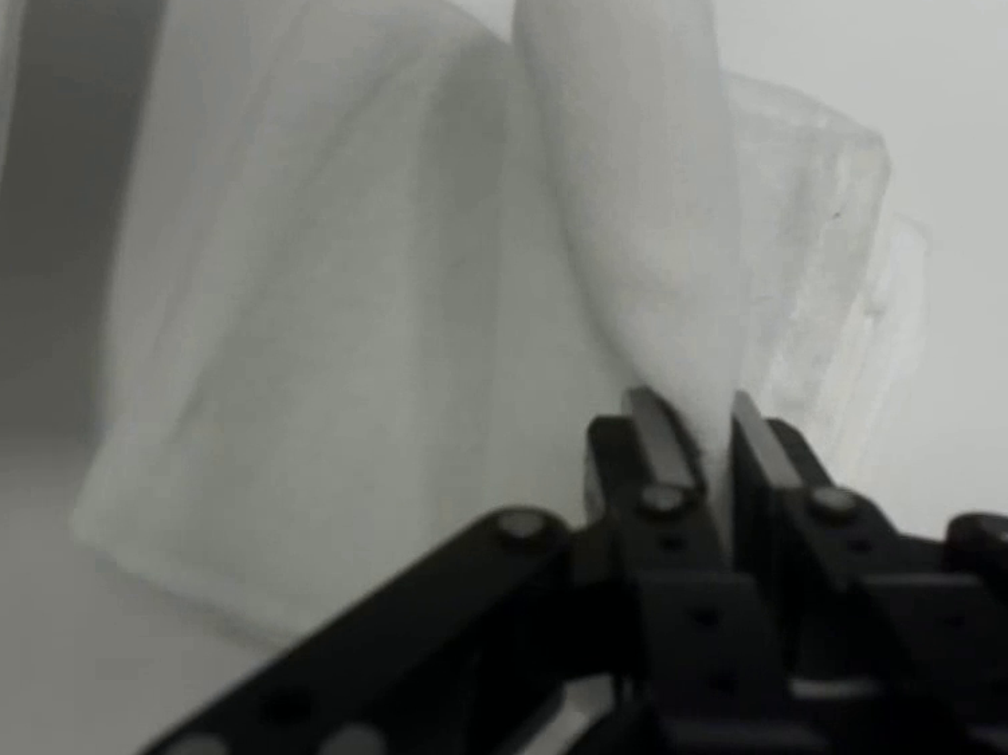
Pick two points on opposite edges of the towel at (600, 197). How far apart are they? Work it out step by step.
Real size ≈ 18.3 cm
Opposite edges: (158, 340), (845, 119)
Apparent size = sqrt((845 - 158)^2 + (340 - 119)^2) = 722 px
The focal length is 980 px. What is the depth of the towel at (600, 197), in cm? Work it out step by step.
Depth = focal length * real size / apparent size = 980 * 18.3 / 722 = 24.8 cm
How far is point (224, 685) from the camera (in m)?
0.243
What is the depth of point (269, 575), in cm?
23.6
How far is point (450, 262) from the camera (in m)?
0.234
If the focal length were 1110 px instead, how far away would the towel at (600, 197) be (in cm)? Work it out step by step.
Depth = focal length * real size / apparent size = 1110 * 18.3 / 722 = 28.1 cm
